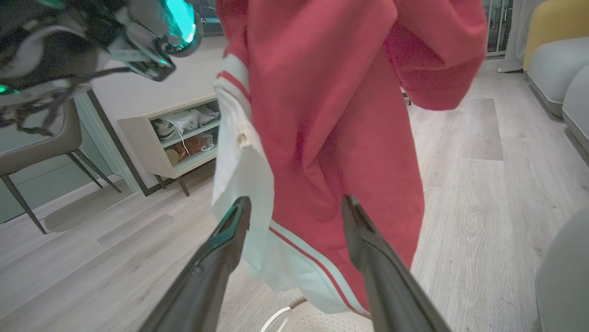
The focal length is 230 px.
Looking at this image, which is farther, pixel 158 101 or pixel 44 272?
pixel 158 101

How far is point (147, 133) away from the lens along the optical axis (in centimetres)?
124.2

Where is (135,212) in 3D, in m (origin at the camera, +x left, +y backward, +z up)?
(0.927, -1.338, -0.269)

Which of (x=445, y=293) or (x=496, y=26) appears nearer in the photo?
(x=445, y=293)

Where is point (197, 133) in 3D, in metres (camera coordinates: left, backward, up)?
(0.614, -1.467, 0.211)

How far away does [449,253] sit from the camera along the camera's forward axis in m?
0.668

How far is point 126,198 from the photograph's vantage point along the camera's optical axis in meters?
1.558

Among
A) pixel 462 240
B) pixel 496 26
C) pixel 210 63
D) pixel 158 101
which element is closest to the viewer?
pixel 462 240

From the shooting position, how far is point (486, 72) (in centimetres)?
268.6

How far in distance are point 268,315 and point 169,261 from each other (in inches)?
20.12

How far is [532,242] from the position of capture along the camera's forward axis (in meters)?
0.639

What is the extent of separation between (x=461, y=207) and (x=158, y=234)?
4.240 ft

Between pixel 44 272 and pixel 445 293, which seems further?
pixel 44 272

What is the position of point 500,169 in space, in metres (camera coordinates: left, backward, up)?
(-0.891, -0.971, -0.013)

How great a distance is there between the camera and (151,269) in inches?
34.75

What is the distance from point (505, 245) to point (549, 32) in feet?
7.660

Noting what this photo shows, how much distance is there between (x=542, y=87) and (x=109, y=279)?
2634mm

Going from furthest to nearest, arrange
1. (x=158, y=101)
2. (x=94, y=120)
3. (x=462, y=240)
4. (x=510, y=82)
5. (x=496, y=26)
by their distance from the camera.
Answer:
(x=496, y=26), (x=510, y=82), (x=158, y=101), (x=94, y=120), (x=462, y=240)

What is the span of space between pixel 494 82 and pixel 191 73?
109.50 inches

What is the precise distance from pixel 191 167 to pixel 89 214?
76.7 cm

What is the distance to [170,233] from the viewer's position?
3.524ft

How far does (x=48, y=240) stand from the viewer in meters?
1.266

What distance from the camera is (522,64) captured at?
7.698 ft
